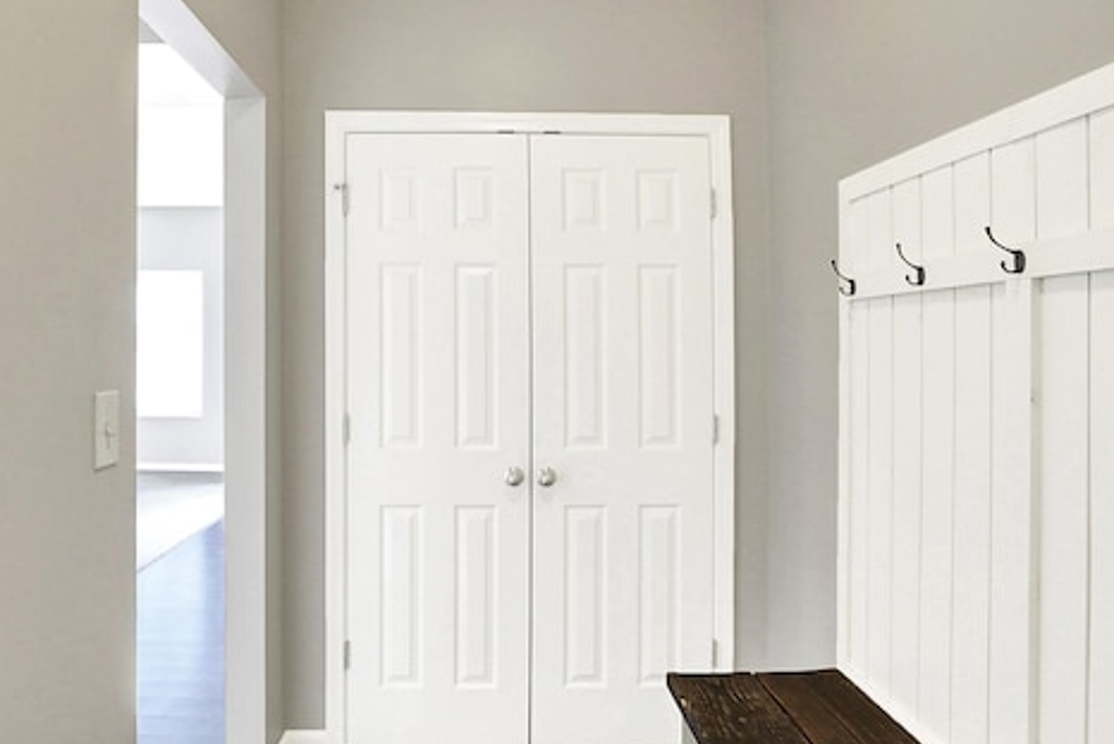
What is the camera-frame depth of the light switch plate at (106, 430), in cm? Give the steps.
Edge pixels: (107, 390), (106, 468)
Actual span across the line of sight: about 13.2 cm
Span in the image = sqrt((107 - 106)^2 + (468 - 390)^2) = 78 px
Focal length: about 770 px
Distance from the camera = focal length * actual span / span in the image = 770 * 13.2 / 78 = 130.3 cm
